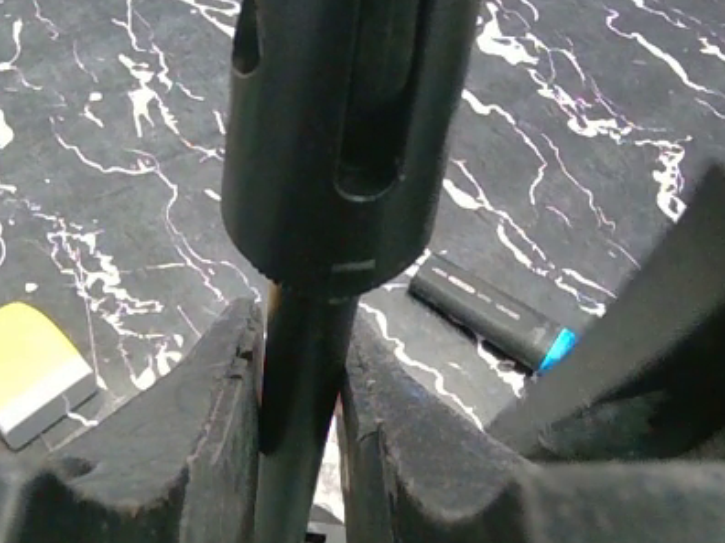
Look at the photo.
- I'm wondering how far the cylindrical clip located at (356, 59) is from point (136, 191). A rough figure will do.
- 35 cm
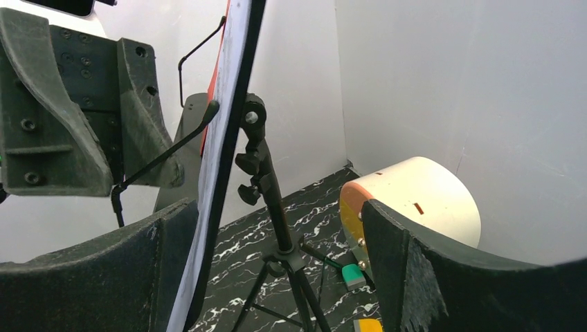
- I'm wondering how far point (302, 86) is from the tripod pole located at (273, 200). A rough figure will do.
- 54 cm
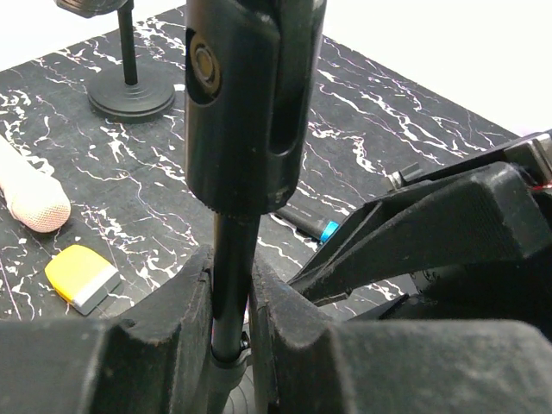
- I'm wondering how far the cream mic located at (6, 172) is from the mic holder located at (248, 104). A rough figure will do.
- 35 cm
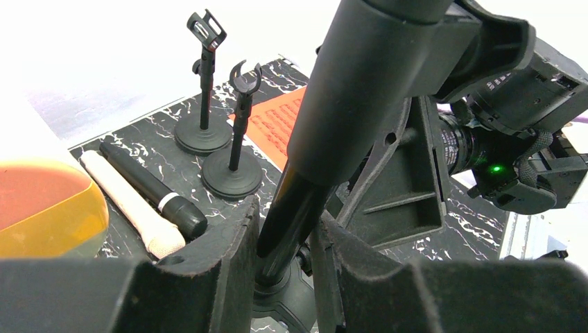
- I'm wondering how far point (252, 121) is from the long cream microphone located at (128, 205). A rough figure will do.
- 32 cm
